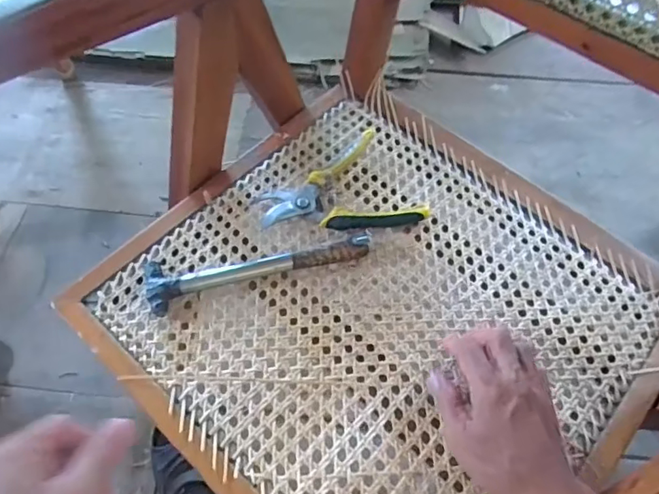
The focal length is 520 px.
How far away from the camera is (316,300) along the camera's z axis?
53.7cm

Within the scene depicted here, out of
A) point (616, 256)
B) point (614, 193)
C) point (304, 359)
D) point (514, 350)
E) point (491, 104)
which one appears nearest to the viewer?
point (514, 350)

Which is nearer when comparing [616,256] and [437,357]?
[437,357]

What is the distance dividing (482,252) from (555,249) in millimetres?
83

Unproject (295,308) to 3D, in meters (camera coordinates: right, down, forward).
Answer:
(-0.034, 0.063, 0.532)

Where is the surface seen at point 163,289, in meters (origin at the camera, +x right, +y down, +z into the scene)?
(-0.166, 0.043, 0.521)

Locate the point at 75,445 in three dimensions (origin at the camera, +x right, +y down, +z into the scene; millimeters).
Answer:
(-175, 136, 359)

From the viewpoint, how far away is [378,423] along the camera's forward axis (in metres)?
0.474

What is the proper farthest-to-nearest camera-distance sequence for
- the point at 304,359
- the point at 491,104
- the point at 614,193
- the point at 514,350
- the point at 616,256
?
the point at 491,104, the point at 614,193, the point at 616,256, the point at 304,359, the point at 514,350

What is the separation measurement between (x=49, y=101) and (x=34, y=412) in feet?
2.533

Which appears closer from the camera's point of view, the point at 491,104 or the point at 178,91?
the point at 178,91

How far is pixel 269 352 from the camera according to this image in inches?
19.92

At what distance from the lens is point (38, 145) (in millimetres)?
1217

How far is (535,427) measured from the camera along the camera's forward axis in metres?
0.406

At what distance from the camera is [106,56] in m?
1.344

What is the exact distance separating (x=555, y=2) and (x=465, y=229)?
23.8 centimetres

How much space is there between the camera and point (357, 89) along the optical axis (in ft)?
2.245

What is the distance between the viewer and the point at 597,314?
1.761 feet

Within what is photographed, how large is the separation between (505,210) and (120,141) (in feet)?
3.162

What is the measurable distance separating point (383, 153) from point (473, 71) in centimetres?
92.7

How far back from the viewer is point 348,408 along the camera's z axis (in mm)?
481

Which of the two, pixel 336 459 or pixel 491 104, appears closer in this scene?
pixel 336 459

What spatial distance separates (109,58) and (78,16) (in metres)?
1.065
